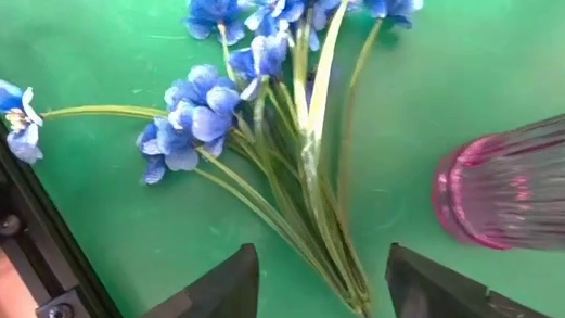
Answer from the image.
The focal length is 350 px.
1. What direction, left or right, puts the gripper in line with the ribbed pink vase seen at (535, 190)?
Right, that's it.
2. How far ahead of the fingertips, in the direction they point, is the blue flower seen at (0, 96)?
0.046 m or so.
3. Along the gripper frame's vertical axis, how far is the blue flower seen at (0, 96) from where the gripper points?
It's 0.047 m up.
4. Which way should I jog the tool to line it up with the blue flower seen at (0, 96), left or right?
left
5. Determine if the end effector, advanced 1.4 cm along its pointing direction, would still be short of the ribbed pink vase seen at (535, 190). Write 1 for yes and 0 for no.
1
